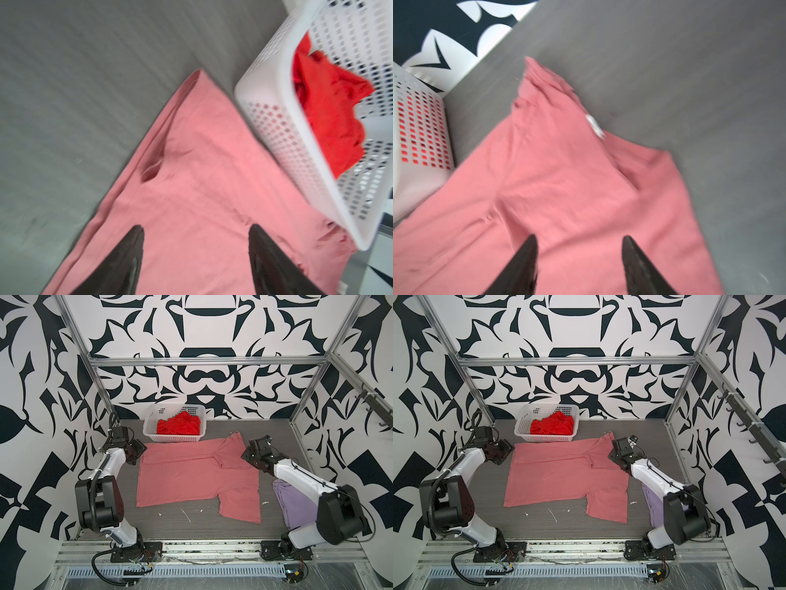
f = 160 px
**For this frame, decide whether the end effector is aligned with the salmon-pink t-shirt located at 195,166 to within 22 millimetres.**
Nope.

**Should the jaws be shifted right to match up with the white basket located at 271,102?**
Yep.

**What is the forward (approach-axis) distance from the jaw tips to the salmon-pink t-shirt located at 195,166?**
117 millimetres.

**Wrist camera view: which way, up or down, to aim the gripper at the white basket located at 271,102?**
Up.

**Would the gripper still be short of the white basket located at 271,102 after advancing 200 millimetres in the direction it points?**
Nope.

